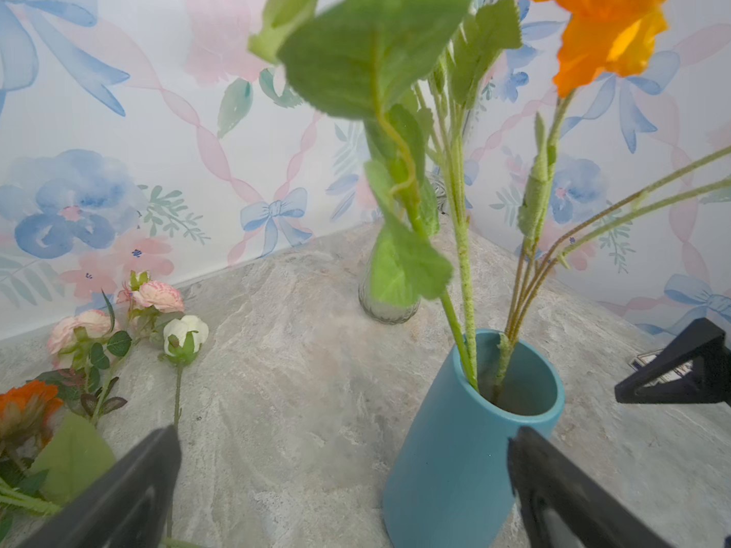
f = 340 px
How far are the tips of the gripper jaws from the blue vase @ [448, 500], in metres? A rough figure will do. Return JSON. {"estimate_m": 0.21}
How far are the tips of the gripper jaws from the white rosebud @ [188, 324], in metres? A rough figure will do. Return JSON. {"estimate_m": 0.41}
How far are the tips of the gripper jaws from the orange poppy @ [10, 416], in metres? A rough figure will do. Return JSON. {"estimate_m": 0.40}
